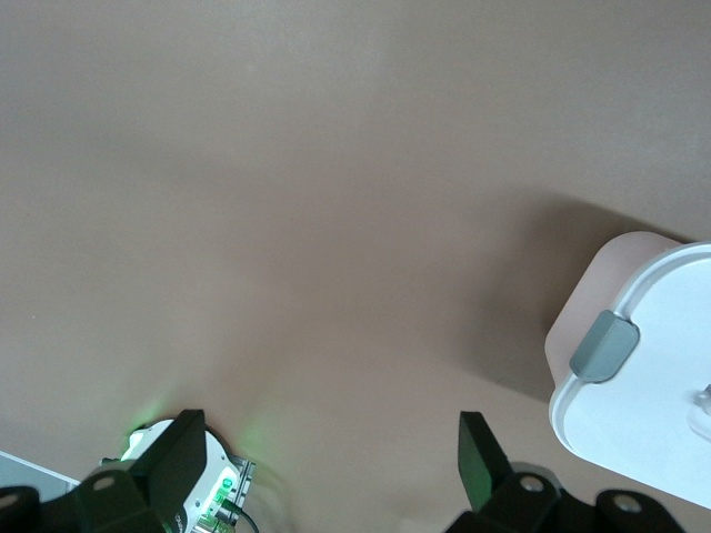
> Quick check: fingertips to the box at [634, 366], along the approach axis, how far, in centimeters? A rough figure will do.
21 centimeters
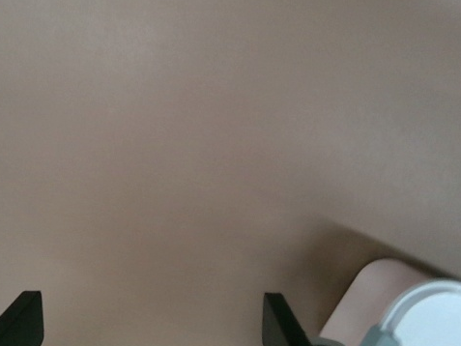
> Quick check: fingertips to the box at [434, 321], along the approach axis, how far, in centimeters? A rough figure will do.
25 centimeters
